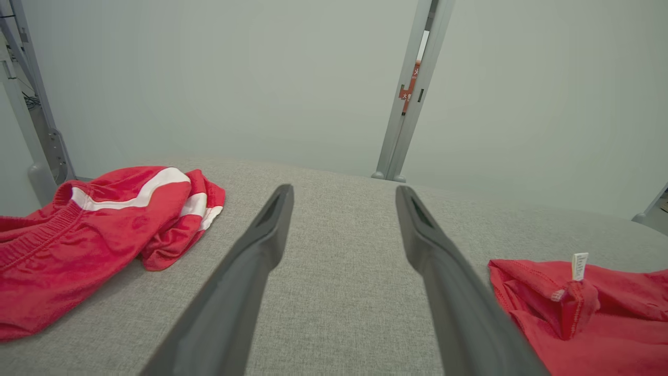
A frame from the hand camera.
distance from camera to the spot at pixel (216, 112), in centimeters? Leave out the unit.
70.4
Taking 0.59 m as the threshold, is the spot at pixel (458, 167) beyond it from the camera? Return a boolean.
True
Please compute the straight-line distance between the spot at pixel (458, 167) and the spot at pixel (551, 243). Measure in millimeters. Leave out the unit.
445
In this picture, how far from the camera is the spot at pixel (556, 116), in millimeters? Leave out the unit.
697
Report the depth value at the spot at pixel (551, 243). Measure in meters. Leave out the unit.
0.352
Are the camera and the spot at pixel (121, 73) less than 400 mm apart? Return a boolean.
False
